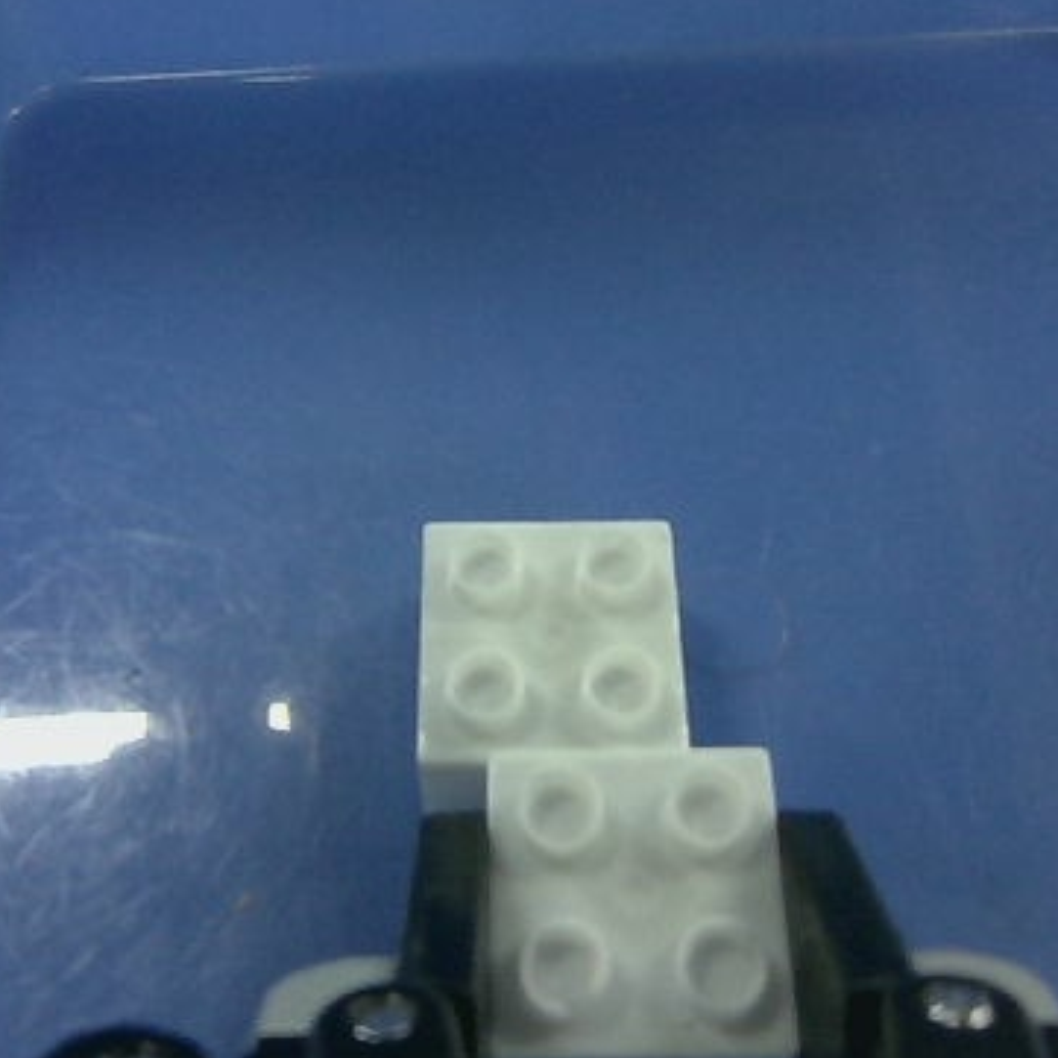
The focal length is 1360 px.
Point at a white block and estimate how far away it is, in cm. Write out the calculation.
Position in the image: (546, 619)
Edge pixels: (421, 668), (681, 661)
Size in pixels = √((681 - 421)² + (668 - 661)²) = 260 px
Actual size ≈ 3.2 cm
Distance = focal length × actual size / size in pixels = 1360 × 3.2 / 260 = 16.7 cm
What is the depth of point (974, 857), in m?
0.17
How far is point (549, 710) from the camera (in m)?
0.16
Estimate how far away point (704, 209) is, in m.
0.23
